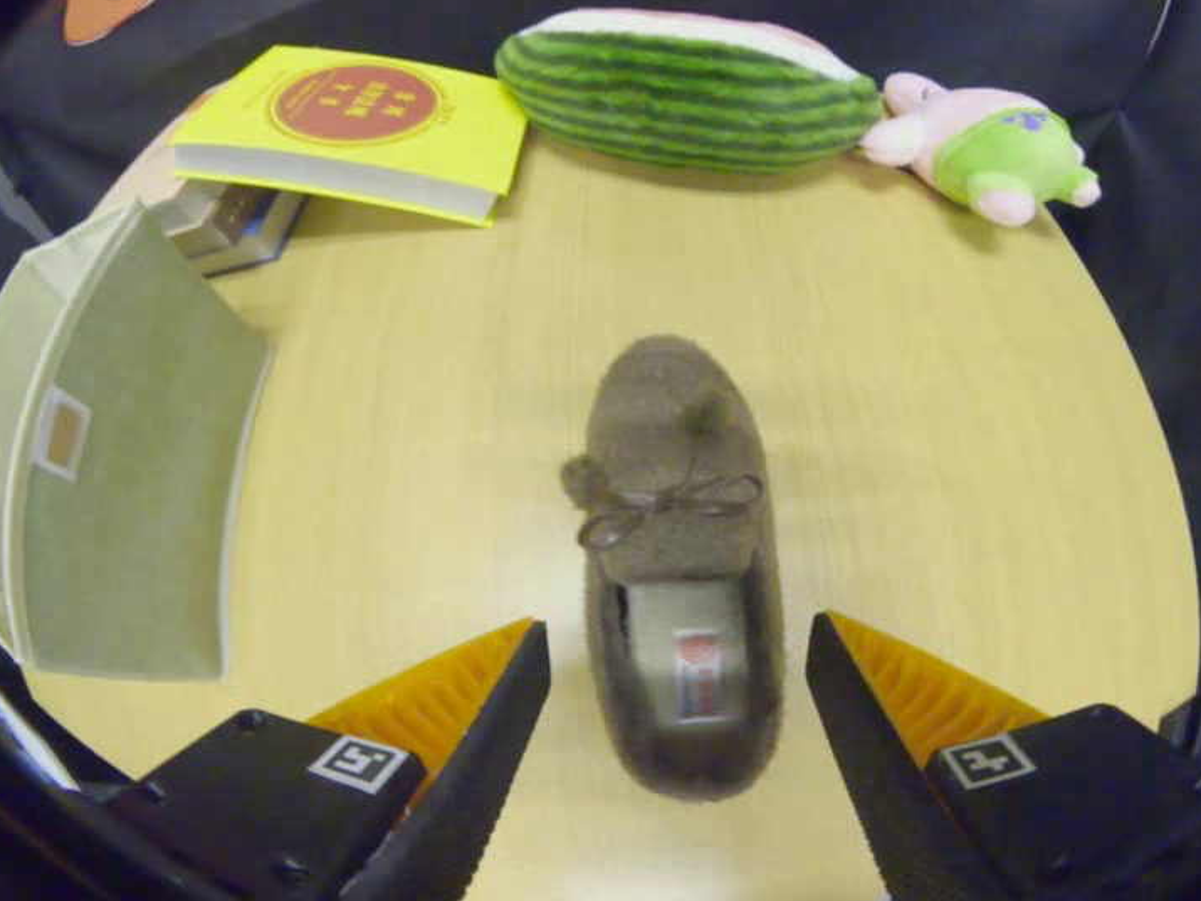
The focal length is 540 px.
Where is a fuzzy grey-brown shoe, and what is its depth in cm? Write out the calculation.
Location: (669, 476)
Edges: (587, 583), (773, 554)
Size in the image = sqrt((773 - 587)^2 + (583 - 554)^2) = 188 px
Actual size ≈ 7.3 cm
Depth = focal length * actual size / size in the image = 540 * 7.3 / 188 = 21.0 cm
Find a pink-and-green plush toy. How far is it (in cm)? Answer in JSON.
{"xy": [983, 140], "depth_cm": 30.7}
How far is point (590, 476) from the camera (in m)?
0.219
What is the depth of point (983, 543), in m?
0.268
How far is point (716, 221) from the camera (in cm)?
37.7
